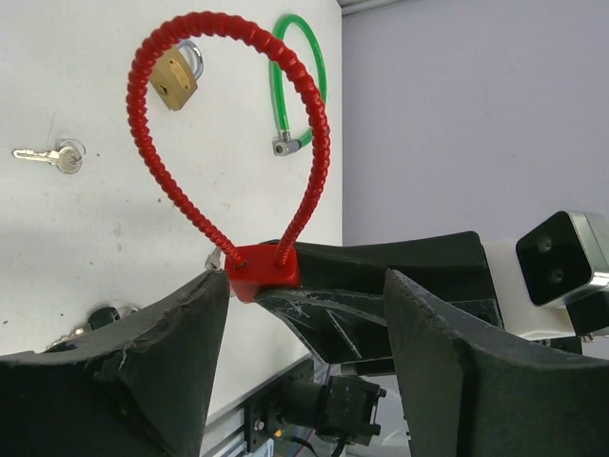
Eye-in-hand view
Q: Turn the image a quarter turn anticlockwise: which of the brass padlock or the red tag seen at [259, 275] is then nearer the right-hand edge?
A: the red tag
Q: After a horizontal flip of the picture, which one should I tell a viewer is the leftmost, the brass padlock or the key seen at [67, 159]?
A: the brass padlock
Q: In a depth map from this camera where larger values mean farther, would the red tag seen at [259, 275] have a larger value than the key seen at [67, 159]?
A: no
Q: Which edge of the key seen at [67, 159], left or right as the camera sees it, should a person grab to hold it at the end nearest the gripper?
A: right
Q: To touch the brass padlock, would the camera have to travel farther than the red tag seen at [259, 275] is from it?
A: yes
Q: Would a small pan to the left move the brass padlock closer to the edge of the picture?
A: no
